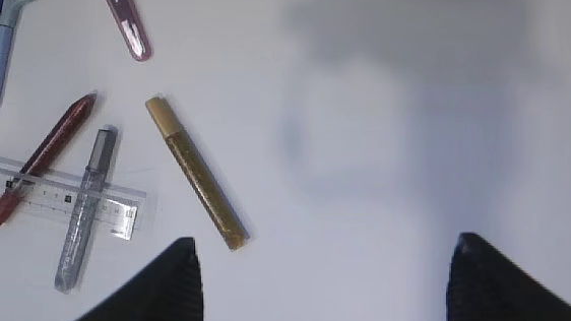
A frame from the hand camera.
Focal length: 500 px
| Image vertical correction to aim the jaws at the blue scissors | up |
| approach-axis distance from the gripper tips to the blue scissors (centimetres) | 31.6 |
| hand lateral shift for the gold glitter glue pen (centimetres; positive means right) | -8.2 |
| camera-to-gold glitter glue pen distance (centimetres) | 37.2 |
